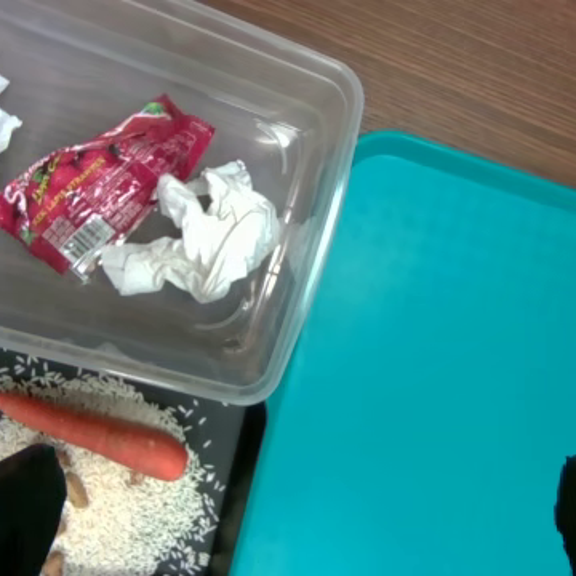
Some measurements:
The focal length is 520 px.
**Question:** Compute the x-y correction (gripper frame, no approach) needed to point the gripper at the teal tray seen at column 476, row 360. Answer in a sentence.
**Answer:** Move 12.7 centimeters right and 15.4 centimeters down.

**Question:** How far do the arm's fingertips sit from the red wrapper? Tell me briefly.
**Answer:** 28.3 centimeters in a straight line.

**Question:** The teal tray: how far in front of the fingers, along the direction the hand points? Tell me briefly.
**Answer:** About 26.5 centimeters.

